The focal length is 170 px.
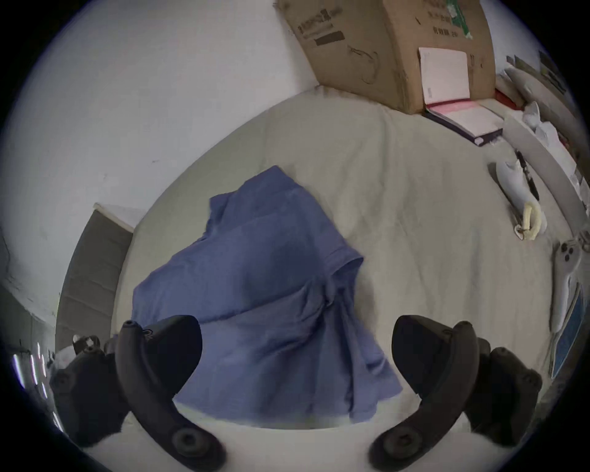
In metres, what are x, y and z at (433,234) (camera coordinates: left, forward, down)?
(-0.162, 0.163, -0.002)

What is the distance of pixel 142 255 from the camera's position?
536mm

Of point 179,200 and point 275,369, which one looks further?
point 179,200

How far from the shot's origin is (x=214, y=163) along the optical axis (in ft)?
1.864

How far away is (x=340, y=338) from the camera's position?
0.503 ft

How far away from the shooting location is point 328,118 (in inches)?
15.18

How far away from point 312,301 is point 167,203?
2.629 ft

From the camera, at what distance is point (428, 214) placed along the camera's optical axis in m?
0.176

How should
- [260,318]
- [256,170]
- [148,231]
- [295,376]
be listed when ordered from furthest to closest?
[148,231] > [256,170] > [260,318] > [295,376]

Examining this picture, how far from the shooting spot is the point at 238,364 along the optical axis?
6.86 inches

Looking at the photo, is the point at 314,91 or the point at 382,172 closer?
the point at 382,172

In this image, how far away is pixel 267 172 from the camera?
33.5cm

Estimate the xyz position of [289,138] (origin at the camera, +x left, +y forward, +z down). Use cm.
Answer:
(1.3, 40.2, -25.1)

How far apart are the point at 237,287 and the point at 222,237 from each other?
10.7cm

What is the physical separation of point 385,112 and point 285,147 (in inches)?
10.30

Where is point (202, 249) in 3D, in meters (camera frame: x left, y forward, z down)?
(0.178, 0.307, 0.026)

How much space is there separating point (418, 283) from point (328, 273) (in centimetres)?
10.1

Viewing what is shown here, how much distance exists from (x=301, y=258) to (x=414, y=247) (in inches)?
5.39

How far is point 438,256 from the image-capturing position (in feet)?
0.492

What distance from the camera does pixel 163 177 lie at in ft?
2.541

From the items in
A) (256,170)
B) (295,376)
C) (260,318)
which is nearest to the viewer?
(295,376)

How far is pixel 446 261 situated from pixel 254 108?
902mm

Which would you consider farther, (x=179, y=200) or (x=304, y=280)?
(x=179, y=200)
